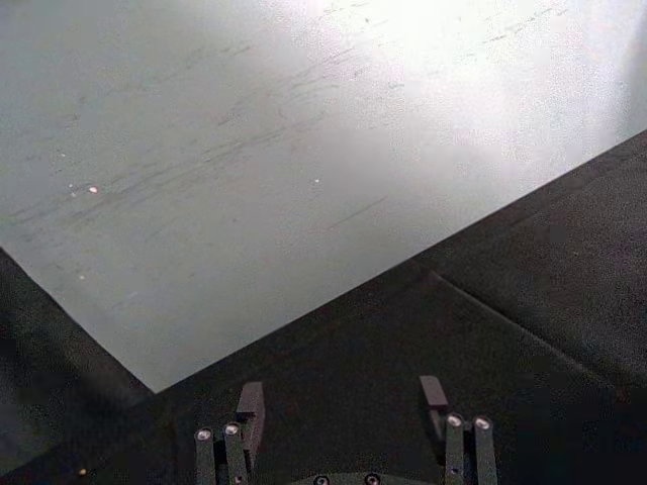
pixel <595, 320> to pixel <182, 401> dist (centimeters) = 37.2
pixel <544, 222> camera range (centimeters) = 43.0
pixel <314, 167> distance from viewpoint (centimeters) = 68.6
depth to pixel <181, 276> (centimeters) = 67.0
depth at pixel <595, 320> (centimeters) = 32.2
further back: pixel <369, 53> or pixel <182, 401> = pixel <369, 53>
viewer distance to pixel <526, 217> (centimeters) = 44.7
